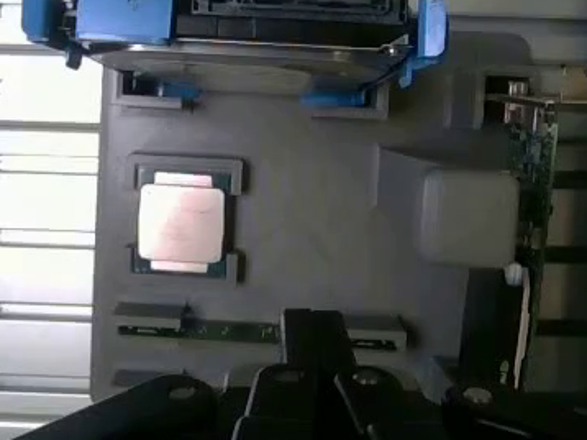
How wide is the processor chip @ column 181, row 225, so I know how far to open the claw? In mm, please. The width across the processor chip @ column 181, row 225 works out to 44 mm.
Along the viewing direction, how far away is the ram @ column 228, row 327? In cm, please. In camera coordinates, the ram @ column 228, row 327 has a depth of 33 cm.
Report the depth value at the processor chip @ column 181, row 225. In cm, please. Measured from the camera, the processor chip @ column 181, row 225 is 32 cm away.
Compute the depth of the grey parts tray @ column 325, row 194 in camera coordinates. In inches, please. From the viewpoint of this photo, the grey parts tray @ column 325, row 194 is 13 in away.
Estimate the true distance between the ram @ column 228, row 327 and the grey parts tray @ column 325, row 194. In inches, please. The distance separating the ram @ column 228, row 327 and the grey parts tray @ column 325, row 194 is roughly 3 in.
